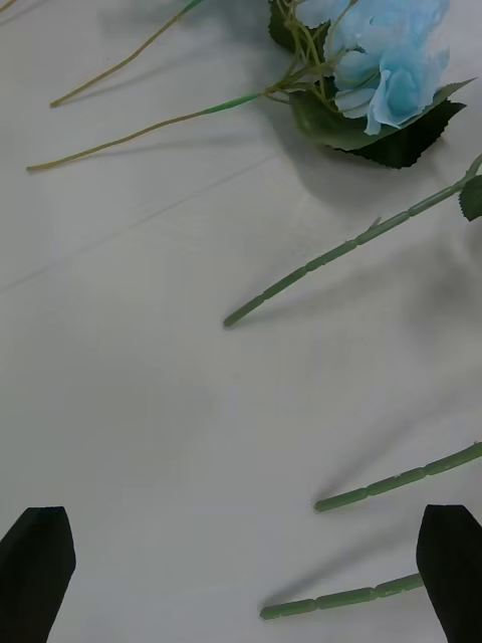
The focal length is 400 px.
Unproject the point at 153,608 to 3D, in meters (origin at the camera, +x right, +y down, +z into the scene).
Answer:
(-0.047, 0.162, 0.221)

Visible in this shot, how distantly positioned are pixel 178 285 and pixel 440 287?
0.171 meters

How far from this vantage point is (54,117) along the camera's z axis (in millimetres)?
335

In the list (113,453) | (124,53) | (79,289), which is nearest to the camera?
(113,453)

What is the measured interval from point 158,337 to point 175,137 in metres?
0.163

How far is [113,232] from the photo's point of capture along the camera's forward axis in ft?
0.964

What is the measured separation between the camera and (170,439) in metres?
0.246

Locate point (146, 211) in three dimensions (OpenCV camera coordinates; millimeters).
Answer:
(-67, -83, 295)

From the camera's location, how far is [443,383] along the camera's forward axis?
0.763 feet

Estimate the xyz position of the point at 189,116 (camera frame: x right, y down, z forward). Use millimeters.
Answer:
(-37, -166, 315)

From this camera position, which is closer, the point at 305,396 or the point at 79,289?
the point at 305,396

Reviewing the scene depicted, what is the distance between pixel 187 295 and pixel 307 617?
201mm

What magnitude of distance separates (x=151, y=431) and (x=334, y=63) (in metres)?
0.261

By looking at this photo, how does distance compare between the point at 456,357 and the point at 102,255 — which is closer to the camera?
the point at 456,357

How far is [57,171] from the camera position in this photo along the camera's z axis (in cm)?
31.8

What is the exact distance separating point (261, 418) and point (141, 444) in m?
0.078

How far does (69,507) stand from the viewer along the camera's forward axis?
24.3 cm

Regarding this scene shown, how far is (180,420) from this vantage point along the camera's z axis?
24.8 centimetres

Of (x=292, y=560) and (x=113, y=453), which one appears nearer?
(x=292, y=560)

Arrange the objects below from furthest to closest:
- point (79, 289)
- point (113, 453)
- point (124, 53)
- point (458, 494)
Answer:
1. point (124, 53)
2. point (79, 289)
3. point (113, 453)
4. point (458, 494)

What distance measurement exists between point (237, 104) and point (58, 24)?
8.10 inches

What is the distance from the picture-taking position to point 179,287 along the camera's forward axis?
27.4 centimetres

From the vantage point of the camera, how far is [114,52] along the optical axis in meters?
0.346
